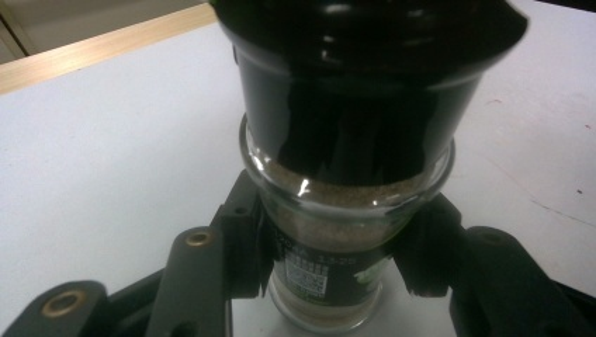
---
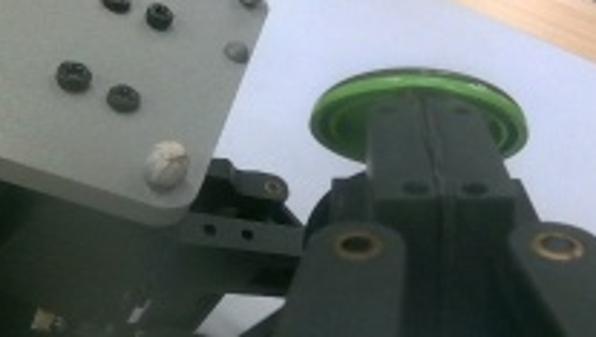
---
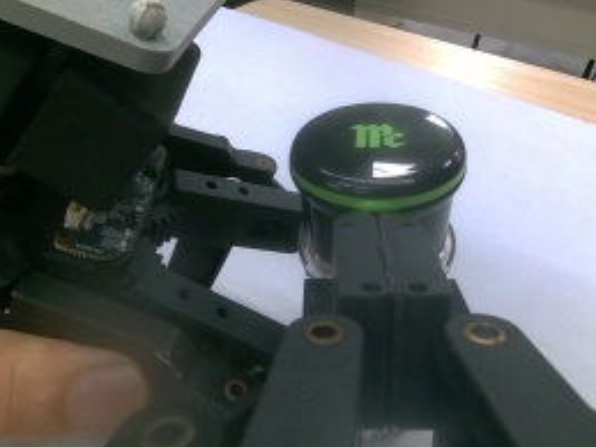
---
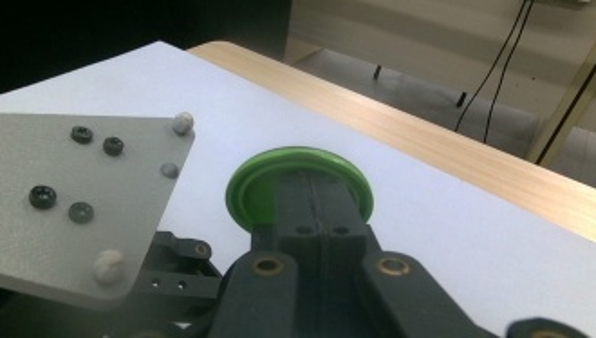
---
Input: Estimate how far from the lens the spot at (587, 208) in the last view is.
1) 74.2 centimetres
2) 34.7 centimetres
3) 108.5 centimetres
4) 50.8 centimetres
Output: 2
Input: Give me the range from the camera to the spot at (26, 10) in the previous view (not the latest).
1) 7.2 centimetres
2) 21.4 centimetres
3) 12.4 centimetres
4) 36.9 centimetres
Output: 1
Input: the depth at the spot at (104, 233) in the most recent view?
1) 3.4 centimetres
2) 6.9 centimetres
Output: 2
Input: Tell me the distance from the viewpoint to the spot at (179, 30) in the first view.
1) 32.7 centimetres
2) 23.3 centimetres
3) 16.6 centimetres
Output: 1
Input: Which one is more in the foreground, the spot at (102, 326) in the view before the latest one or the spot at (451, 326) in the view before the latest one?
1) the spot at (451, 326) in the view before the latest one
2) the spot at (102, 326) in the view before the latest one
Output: 1
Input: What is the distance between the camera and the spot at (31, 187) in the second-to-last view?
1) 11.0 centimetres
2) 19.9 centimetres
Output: 1
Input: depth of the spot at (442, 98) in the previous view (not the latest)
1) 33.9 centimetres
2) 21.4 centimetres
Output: 1
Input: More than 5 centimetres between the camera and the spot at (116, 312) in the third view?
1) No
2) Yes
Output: 2
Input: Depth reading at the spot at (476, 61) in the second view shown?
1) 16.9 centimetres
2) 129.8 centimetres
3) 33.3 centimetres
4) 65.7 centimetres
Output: 3
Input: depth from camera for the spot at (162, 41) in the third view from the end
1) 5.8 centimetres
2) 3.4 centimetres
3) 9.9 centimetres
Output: 3
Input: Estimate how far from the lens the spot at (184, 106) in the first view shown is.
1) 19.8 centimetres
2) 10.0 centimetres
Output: 1
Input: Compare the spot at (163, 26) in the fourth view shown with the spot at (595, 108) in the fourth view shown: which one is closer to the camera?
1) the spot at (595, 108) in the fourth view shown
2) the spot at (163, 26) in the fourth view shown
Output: 2
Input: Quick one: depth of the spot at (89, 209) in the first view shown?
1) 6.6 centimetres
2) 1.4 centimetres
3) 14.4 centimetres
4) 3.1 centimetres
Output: 3
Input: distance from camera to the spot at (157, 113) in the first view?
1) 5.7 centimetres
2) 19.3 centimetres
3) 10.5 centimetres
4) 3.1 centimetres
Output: 2
